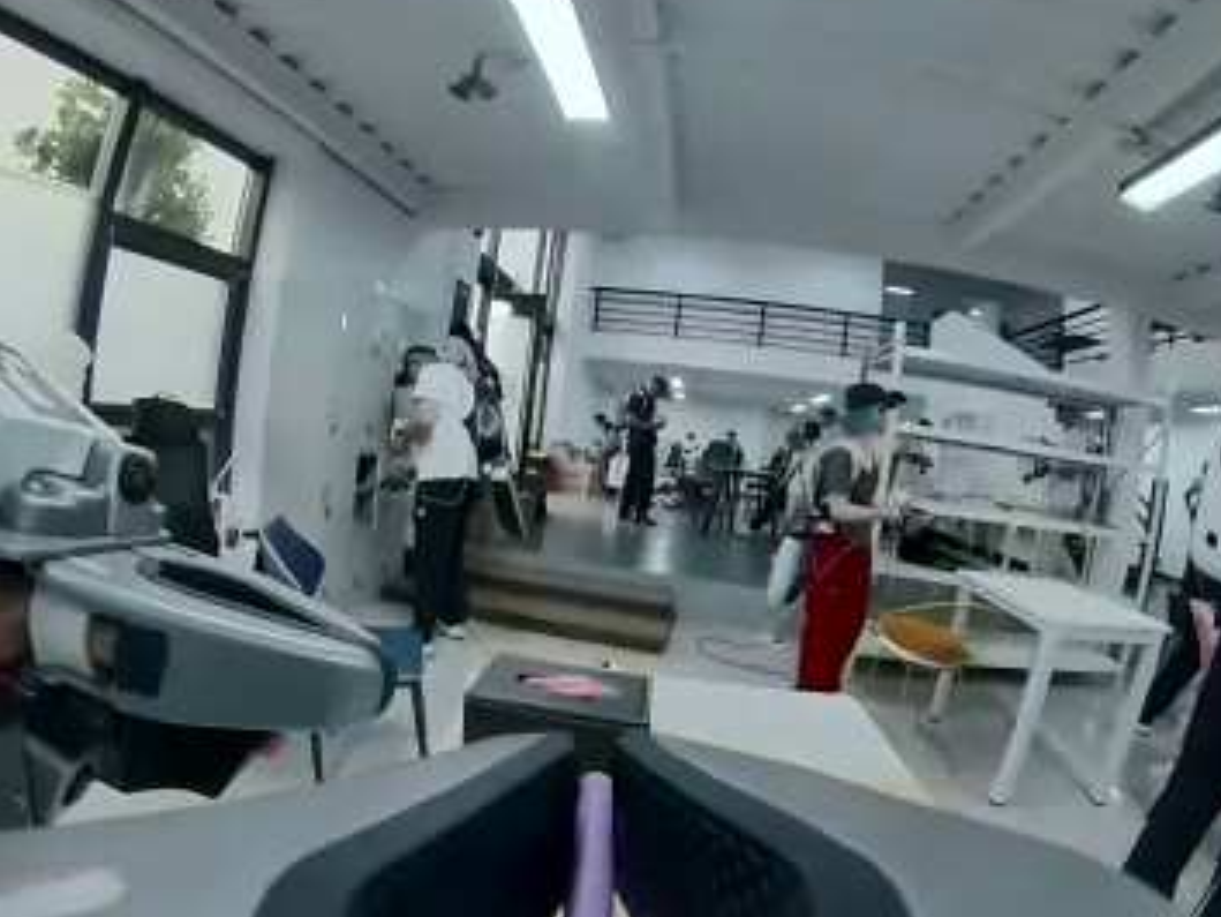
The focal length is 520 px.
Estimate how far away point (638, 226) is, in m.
3.28
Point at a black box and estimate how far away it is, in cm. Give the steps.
Pixel: (520, 697)
Edges: (469, 699), (646, 728)
Span in the image = sqrt((646 - 469)^2 + (728 - 699)^2) = 179 px
True span: about 19.5 cm
Depth = focal length * true span / span in the image = 520 * 19.5 / 179 = 56.6 cm
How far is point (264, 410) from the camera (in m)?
2.54
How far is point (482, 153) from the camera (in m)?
2.89
